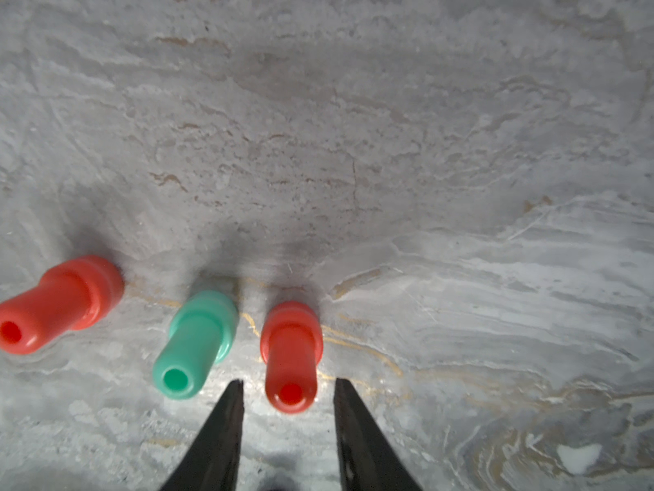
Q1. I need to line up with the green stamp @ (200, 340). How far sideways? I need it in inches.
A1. 1.3 in to the left.

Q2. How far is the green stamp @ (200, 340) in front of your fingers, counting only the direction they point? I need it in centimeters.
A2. 0.9 cm.

